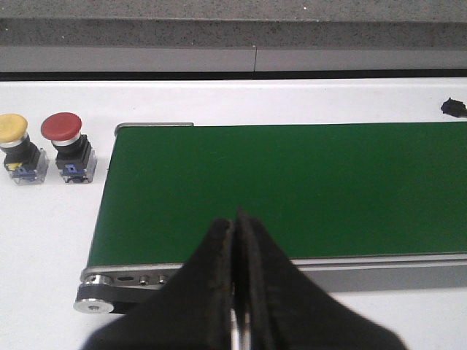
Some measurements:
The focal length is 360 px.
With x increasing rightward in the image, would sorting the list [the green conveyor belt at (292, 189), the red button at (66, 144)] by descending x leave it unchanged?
Yes.
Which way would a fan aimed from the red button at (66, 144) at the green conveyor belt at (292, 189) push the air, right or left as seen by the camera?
Right.
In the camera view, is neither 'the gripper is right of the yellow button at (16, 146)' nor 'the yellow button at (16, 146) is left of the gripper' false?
Yes.
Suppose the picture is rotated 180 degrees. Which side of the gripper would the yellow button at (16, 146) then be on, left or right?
Right.
